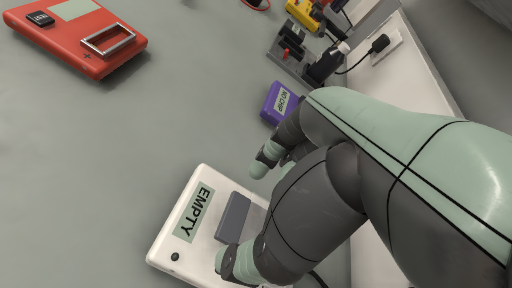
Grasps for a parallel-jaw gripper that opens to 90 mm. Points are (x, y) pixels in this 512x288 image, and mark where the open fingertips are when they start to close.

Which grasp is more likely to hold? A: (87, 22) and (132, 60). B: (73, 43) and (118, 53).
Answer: A

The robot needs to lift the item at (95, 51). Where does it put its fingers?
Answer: [[90, 27], [130, 54]]

